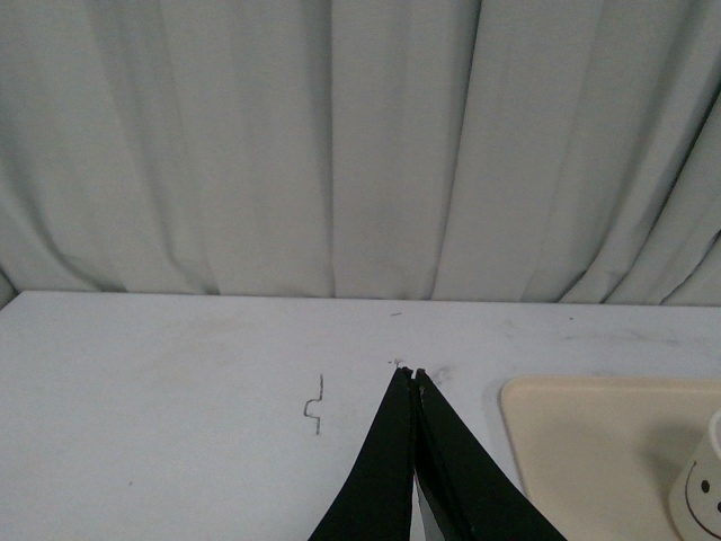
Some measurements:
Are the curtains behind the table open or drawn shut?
The curtains are drawn shut across the whole background.
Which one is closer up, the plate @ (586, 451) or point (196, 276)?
The plate @ (586, 451).
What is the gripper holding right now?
The gripper doesn't appear to be holding anything.
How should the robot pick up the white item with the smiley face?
Move over to the right first, then grip it gently by its sides and lift it slowly.
